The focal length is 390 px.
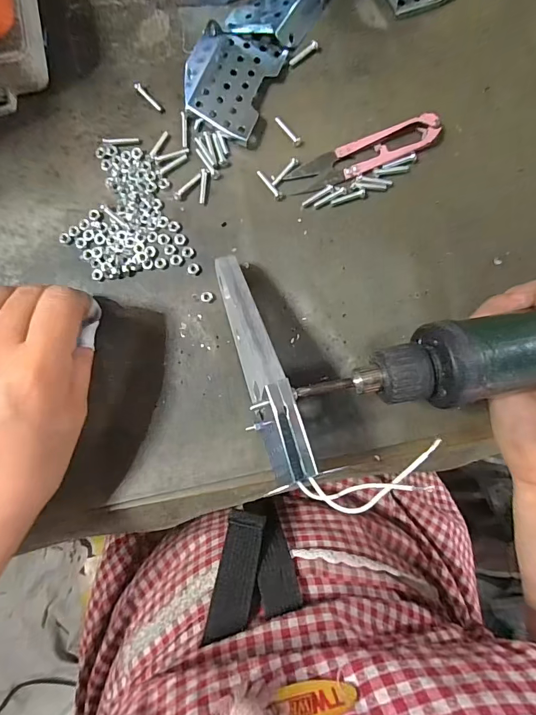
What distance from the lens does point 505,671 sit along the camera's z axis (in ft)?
0.574

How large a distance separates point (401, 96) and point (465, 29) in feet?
0.219

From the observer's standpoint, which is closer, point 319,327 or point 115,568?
point 319,327

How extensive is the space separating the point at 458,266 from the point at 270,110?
0.527ft

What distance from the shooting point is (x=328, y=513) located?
31.4 centimetres

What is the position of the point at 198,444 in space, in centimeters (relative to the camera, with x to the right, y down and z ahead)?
(-4.3, 5.4, 24.5)

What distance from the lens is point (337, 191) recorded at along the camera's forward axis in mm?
253

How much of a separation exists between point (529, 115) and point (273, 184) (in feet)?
0.588

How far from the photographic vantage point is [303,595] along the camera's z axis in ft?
0.840

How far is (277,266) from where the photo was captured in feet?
0.830

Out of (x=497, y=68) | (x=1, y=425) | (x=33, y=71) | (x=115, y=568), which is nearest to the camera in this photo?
(x=1, y=425)

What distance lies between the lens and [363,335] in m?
0.249

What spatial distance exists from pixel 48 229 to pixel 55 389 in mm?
125

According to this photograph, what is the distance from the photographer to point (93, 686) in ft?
0.969

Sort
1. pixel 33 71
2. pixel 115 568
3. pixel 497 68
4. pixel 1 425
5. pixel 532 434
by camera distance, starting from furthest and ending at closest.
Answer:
pixel 115 568
pixel 497 68
pixel 33 71
pixel 532 434
pixel 1 425

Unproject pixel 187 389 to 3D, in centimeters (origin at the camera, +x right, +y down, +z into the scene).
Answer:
(-5.1, 2.0, 24.7)

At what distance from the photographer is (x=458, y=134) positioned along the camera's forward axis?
10.27 inches

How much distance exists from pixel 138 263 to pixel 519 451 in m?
0.246

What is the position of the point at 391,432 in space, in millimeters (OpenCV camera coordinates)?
(78, 47, 248)

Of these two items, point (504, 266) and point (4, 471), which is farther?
point (504, 266)

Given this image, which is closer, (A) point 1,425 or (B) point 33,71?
(A) point 1,425

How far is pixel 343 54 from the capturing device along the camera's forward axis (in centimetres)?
26.6

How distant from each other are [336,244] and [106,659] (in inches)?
13.68
